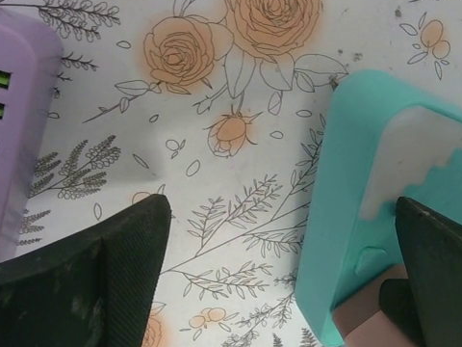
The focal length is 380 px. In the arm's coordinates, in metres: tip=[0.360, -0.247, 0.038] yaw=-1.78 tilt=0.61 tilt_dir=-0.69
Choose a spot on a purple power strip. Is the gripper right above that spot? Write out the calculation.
Purple power strip: at (2, 137)
Spot straight below the gripper: (261, 175)
Gap right in the picture ≈ -0.088 m
Gap up in the picture ≈ 0.037 m
Picture right, in the arm's axes = (cos(yaw), sin(yaw)) = (cos(-1.78), sin(-1.78)) = (-0.208, -0.978)
Picture up, in the arm's axes = (-sin(yaw), cos(yaw)) = (0.978, -0.208)
Move = gap right × picture right + gap up × picture up = -0.088 × (-0.208, -0.978) + 0.037 × (0.978, -0.208) = (0.054, 0.078) m
Target = tip + move = (0.360, -0.247) + (0.054, 0.078) = (0.414, -0.169) m
Distance to move = √(0.054² + 0.078²) = 0.095 m
Lined up (within 0.02 m)? 0.095 ≥ 0.02, so no
